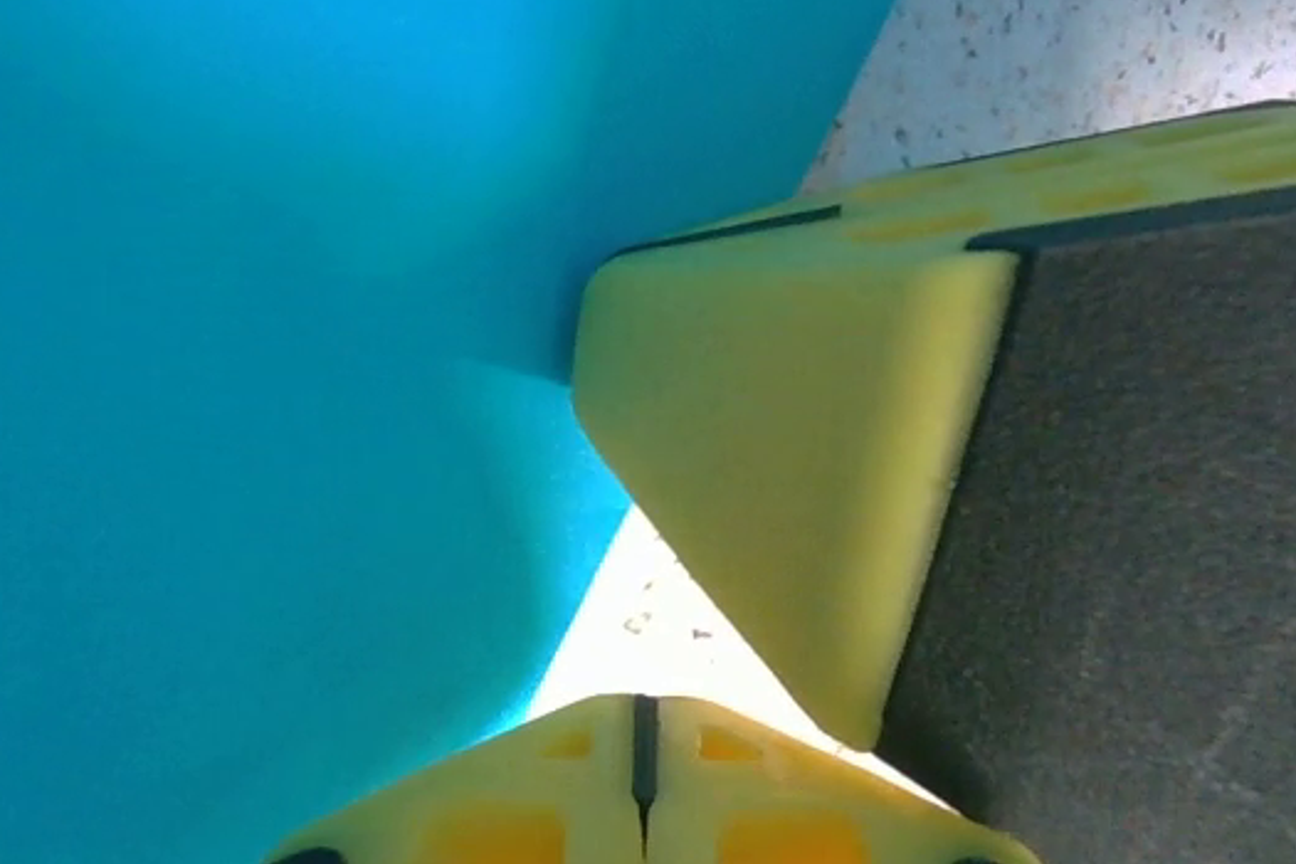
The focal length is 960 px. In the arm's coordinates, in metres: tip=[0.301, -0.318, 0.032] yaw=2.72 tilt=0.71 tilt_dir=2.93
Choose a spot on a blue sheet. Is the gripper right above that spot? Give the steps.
Blue sheet: pixel (257, 117)
Where the gripper would land: (534, 654)
Offset right in the image: about -0.023 m
Offset up in the image: about 0.060 m
Image right, in the arm's axes = (cos(yaw), sin(yaw)) = (cos(2.72), sin(2.72)) = (-0.912, 0.409)
Image up, in the arm's axes = (-sin(yaw), cos(yaw)) = (-0.409, -0.912)
Move = offset right * image right + offset up * image up = -0.023 * (-0.912, 0.409) + 0.060 * (-0.409, -0.912) = (-0.004, -0.064) m
Goal = tip + move = (0.301, -0.318) + (-0.004, -0.064) = (0.297, -0.382) m
Distance to move = sqrt((-0.004)^2 + (-0.064)^2) = 0.064 m
Lined up (within 0.02 m)? 0.064 >= 0.02, so no
